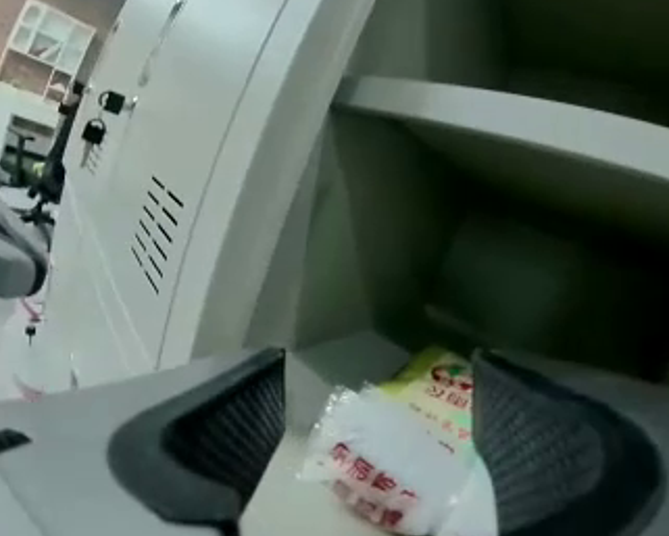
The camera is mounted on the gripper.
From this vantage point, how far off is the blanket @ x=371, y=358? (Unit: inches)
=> not in this picture
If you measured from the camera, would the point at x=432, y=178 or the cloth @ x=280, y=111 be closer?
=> not in view
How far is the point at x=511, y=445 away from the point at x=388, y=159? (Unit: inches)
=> 8.9 in
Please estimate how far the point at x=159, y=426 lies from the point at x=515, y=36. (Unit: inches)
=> 20.6 in
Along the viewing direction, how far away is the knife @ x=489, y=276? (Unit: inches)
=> can't see any knife
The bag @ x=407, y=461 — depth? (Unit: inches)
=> 5.1 in
